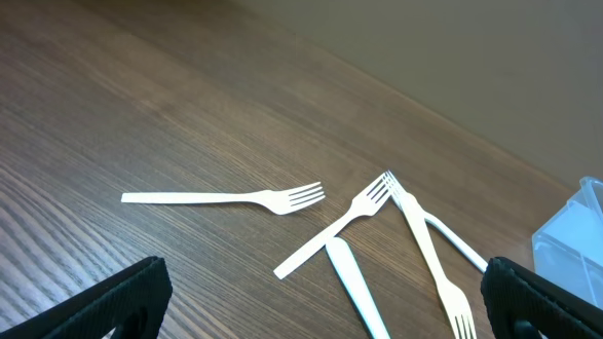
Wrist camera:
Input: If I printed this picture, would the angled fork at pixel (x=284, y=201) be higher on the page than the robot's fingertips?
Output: Yes.
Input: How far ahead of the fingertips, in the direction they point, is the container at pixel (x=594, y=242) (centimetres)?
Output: Roughly 17.1 centimetres.
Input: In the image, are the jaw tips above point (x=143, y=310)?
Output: Yes.
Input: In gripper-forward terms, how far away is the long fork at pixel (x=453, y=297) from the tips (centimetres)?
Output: Roughly 13.8 centimetres.
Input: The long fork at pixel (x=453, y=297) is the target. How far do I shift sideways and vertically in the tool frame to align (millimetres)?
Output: Right 111 millimetres and down 171 millimetres.
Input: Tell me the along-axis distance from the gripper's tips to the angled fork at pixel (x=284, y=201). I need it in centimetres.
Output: Roughly 19.5 centimetres.
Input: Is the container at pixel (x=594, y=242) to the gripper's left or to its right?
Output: Right.
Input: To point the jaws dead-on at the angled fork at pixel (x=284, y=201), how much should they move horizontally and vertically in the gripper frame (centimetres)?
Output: Left 4.3 centimetres and down 10.8 centimetres.
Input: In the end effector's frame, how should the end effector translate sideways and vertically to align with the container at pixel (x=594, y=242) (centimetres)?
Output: Right 24.9 centimetres and down 13.8 centimetres.
